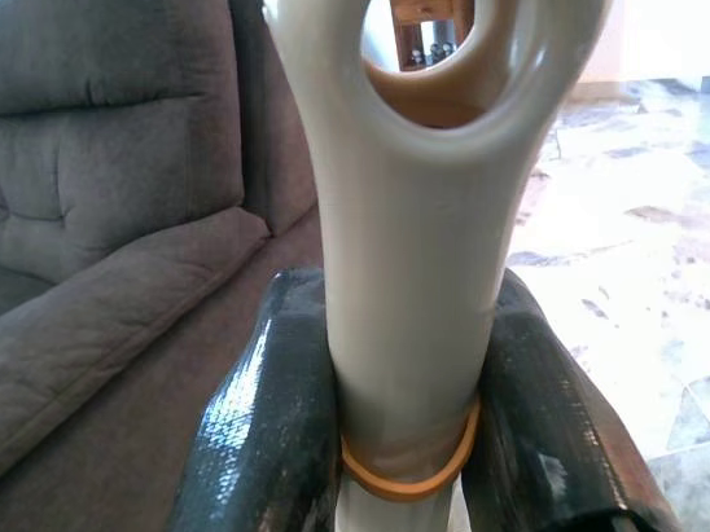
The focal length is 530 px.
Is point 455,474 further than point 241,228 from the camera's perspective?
No

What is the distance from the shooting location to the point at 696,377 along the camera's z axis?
3.413 feet

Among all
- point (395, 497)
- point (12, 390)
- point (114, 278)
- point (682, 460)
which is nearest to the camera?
point (395, 497)

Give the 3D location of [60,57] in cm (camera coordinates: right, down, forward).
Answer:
(-45.4, -32.2, 81.0)

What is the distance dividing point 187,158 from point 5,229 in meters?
0.55

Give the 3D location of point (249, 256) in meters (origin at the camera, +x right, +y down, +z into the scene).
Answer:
(-0.165, -0.015, 0.834)

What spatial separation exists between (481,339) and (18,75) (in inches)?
41.31

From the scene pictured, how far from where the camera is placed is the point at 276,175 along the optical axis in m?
0.87

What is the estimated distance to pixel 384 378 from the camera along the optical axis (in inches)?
2.44

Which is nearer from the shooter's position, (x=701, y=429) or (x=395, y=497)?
(x=395, y=497)

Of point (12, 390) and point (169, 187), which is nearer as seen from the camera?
point (12, 390)

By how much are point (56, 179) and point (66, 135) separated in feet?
0.27

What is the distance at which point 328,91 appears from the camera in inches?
2.81

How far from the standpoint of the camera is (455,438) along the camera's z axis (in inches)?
2.76

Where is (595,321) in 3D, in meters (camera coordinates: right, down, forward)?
(0.558, 0.129, 1.230)

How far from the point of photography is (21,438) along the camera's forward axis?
1.811ft

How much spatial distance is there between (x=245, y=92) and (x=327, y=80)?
82.3cm

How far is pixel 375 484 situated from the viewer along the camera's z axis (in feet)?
0.23

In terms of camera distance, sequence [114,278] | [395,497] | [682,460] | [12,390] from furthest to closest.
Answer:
[682,460] → [114,278] → [12,390] → [395,497]

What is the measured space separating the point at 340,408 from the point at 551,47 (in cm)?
5.6

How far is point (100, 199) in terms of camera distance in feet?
2.76

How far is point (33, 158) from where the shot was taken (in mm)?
945

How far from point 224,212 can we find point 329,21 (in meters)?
0.80
